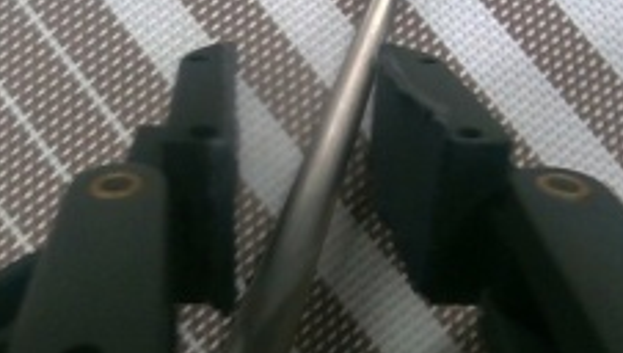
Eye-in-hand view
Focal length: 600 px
Prompt: Please tell me the depth of the metal fork located at 373,31 as seen from the camera. Reply in plain English.
Response: Looks like 108 mm.

Prompt: How far from the camera would you say the spot at 381,53 is? Reply in plain English.
Response: It's roughly 99 mm from the lens.

Prompt: How far does the spot at 304,301 lie from the point of view of this shot? Reply in plain English.
Response: Around 98 mm.

Prompt: Determine whether the spot at 208,15 is located at a distance greater than 62 mm from the camera. (yes/no)
Response: yes

Prompt: The spot at 596,100 is how far from the camera? Reply in plain English.
Response: 114 mm.

